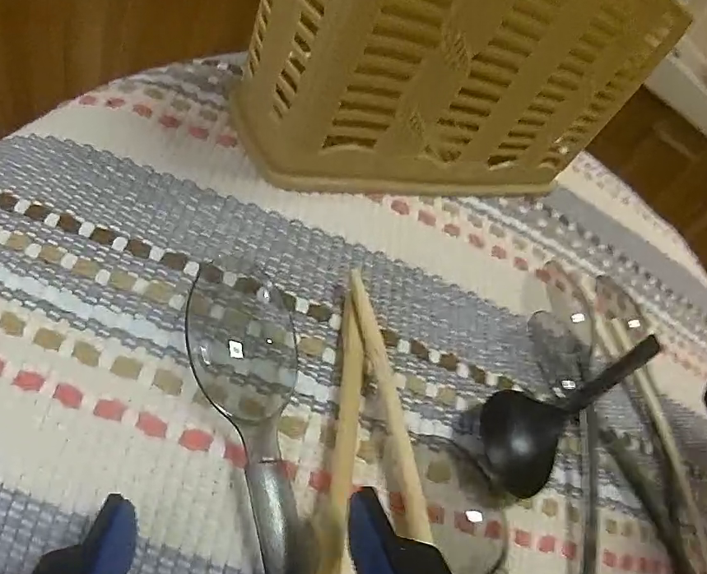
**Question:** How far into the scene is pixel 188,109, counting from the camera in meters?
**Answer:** 0.206 m

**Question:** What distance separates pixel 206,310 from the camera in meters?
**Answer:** 0.155 m

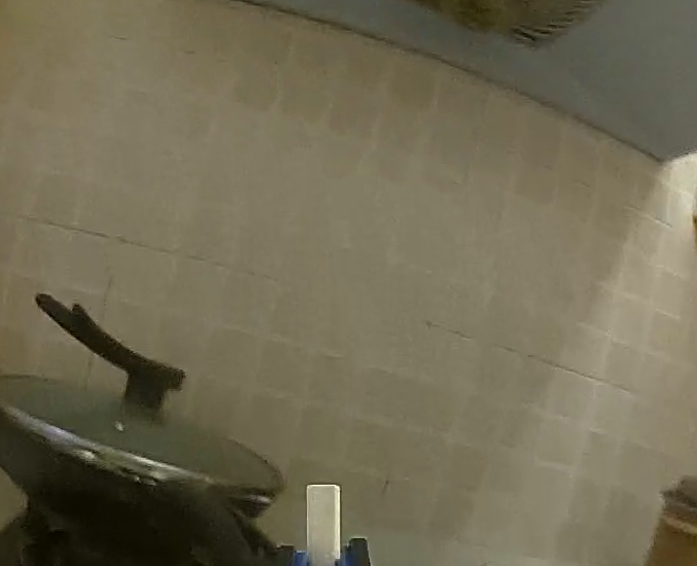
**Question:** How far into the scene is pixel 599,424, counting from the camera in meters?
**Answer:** 0.942 m

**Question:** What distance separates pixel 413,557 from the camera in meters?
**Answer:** 0.867 m

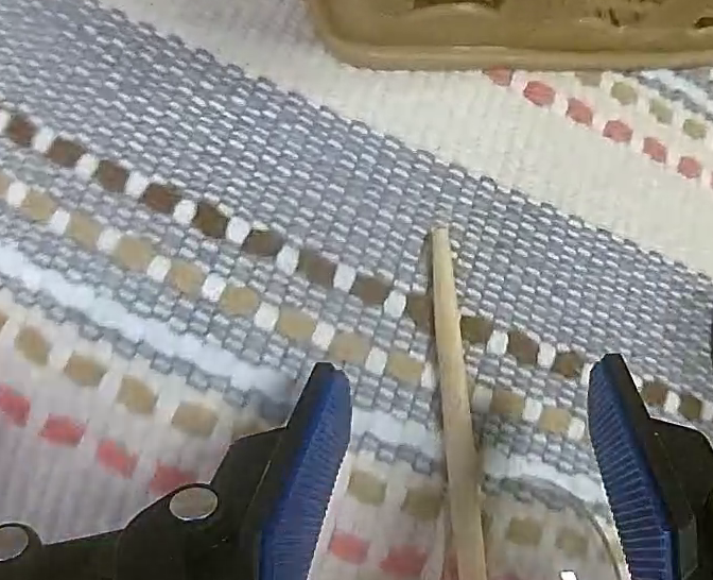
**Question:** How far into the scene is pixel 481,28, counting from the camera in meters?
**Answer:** 0.149 m

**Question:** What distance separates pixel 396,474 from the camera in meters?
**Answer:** 0.139 m

